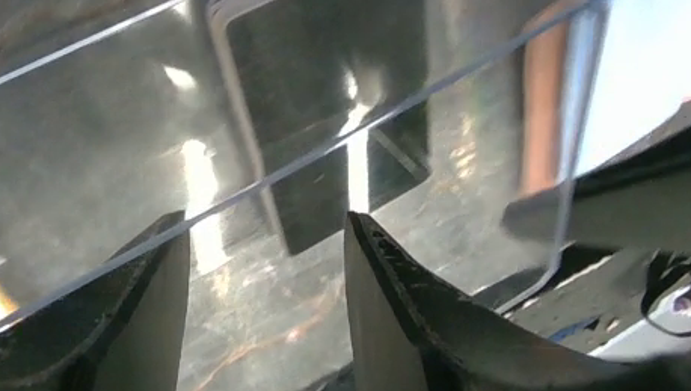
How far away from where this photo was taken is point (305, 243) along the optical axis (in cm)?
22.7

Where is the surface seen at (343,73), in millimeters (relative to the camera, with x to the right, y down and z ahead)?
(-1, -34, 182)

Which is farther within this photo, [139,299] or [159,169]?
[159,169]

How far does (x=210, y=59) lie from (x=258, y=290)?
0.098 meters

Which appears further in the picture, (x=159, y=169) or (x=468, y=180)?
(x=468, y=180)

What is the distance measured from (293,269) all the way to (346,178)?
41 mm

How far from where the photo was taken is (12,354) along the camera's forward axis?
6.9 cm

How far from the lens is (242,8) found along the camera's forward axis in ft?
0.501

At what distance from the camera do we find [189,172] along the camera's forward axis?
17.6cm

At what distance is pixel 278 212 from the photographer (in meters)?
0.208

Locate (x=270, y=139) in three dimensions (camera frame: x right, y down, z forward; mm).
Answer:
(-22, -16, 184)

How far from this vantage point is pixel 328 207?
21.9cm

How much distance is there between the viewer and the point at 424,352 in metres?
0.077

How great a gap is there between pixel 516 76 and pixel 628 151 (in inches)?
4.35

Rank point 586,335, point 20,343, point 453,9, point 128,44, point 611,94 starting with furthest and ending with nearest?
point 586,335 > point 611,94 > point 453,9 > point 128,44 > point 20,343

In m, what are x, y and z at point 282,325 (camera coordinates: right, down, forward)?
(-0.025, 0.049, 0.251)

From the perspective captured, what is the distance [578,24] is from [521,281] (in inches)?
6.33

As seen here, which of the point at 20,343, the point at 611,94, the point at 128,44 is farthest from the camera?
the point at 611,94

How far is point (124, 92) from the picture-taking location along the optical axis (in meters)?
0.149

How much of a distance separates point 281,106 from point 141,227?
0.170ft

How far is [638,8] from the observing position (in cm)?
22.7

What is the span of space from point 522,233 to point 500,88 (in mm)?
58

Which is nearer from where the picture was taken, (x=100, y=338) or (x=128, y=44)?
(x=100, y=338)
